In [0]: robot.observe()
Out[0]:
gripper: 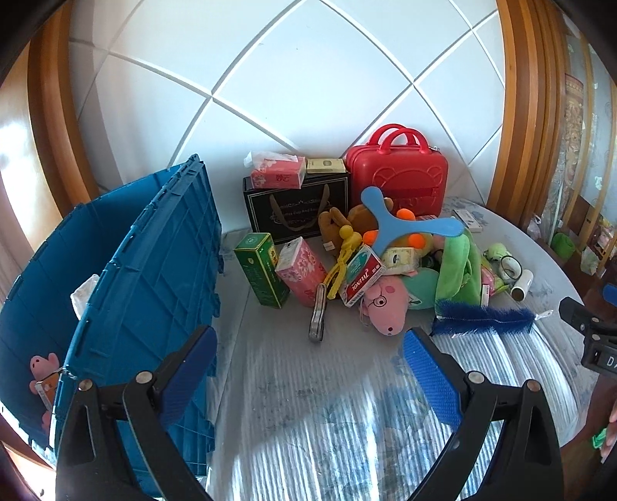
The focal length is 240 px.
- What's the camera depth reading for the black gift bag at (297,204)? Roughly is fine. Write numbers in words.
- fifty-eight centimetres
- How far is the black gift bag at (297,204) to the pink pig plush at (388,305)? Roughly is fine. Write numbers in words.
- thirty-three centimetres
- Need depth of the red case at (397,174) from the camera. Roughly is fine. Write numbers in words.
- fifty-four centimetres
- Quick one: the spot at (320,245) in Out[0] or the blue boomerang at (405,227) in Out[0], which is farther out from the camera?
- the spot at (320,245) in Out[0]
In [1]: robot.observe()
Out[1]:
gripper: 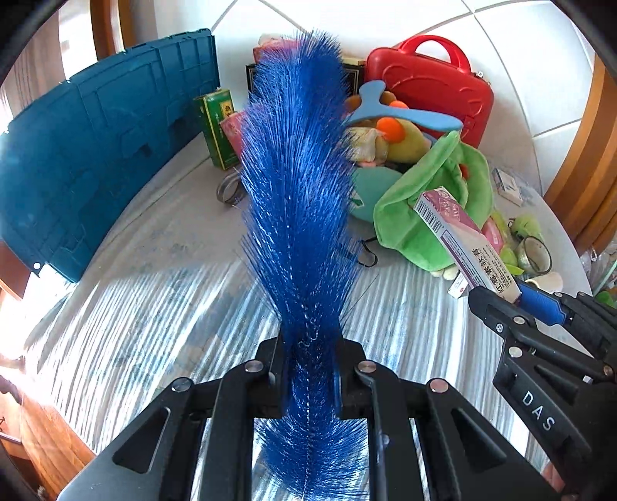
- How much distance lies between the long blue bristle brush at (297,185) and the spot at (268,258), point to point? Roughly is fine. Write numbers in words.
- three centimetres
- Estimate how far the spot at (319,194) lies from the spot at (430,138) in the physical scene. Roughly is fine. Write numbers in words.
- thirty centimetres
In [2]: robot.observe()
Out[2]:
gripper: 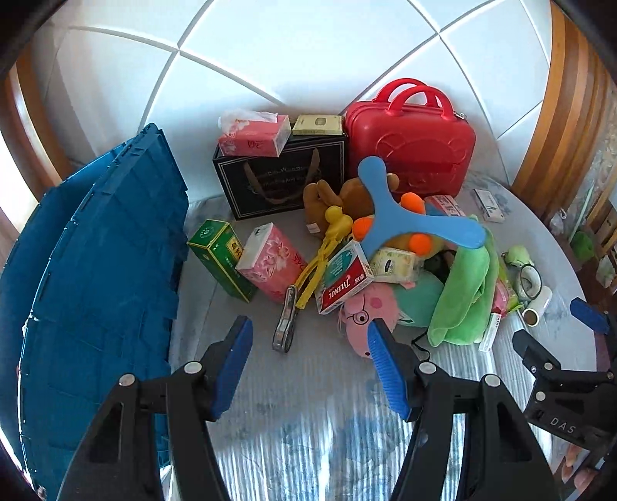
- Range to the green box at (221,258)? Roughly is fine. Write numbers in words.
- thirty-four centimetres
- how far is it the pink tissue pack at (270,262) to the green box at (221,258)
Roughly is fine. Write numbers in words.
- seven centimetres
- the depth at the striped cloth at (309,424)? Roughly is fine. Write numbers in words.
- thirty centimetres
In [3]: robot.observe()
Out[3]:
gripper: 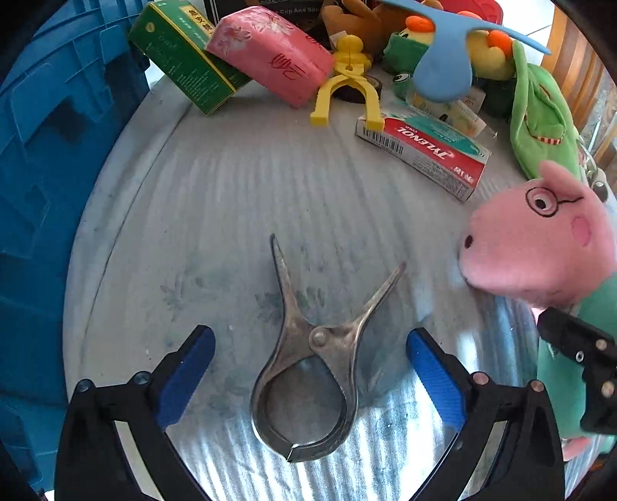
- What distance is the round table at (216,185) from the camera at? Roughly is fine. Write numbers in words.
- fifteen centimetres
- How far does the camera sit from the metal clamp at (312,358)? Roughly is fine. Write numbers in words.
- ten centimetres
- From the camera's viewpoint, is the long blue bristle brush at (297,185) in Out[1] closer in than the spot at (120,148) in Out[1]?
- yep
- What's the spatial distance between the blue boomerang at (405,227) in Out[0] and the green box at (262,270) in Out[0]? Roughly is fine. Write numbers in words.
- twenty-nine centimetres
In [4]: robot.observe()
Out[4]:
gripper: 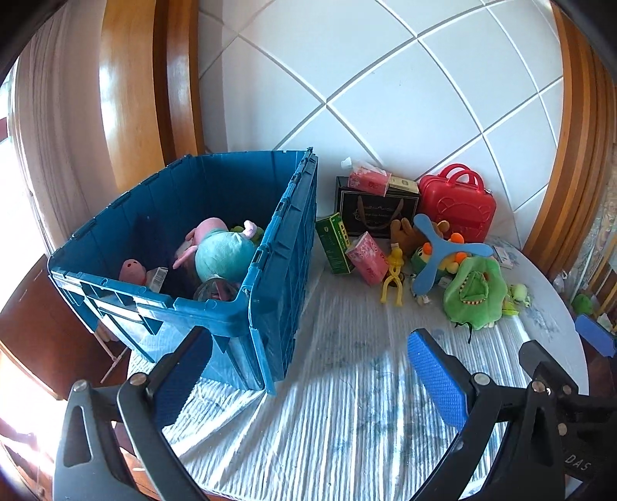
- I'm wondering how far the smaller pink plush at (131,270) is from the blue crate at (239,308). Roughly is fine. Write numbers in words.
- thirty centimetres
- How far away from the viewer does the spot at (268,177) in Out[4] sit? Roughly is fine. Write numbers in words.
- sixty-nine centimetres
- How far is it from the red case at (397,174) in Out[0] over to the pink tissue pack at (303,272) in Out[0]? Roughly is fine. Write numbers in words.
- thirty-five centimetres
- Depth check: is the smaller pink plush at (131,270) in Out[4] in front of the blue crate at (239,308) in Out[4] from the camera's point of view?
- nope
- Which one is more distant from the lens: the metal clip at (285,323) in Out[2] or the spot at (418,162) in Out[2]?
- the spot at (418,162) in Out[2]
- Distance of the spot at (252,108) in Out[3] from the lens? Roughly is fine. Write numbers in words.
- nineteen centimetres
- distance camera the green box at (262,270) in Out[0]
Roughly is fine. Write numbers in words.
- forty-three centimetres
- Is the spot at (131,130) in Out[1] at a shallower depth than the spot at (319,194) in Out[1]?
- nope
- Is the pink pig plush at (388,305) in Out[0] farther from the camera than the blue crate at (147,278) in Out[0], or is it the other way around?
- the pink pig plush
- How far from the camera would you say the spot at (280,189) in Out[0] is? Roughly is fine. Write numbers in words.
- fifty-four centimetres
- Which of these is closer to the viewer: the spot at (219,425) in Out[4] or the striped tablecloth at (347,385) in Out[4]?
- the spot at (219,425) in Out[4]
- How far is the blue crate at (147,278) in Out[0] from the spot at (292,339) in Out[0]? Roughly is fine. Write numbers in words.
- thirty-one centimetres
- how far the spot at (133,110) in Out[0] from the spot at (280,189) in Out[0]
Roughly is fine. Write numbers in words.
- forty-eight centimetres
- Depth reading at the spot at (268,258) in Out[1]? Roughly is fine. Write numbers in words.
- ten centimetres
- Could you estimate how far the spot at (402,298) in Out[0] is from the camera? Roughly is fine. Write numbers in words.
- forty-one centimetres
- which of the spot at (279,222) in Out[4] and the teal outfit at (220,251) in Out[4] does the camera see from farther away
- the teal outfit at (220,251) in Out[4]
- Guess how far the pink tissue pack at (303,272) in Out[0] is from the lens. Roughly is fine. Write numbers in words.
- forty-four centimetres
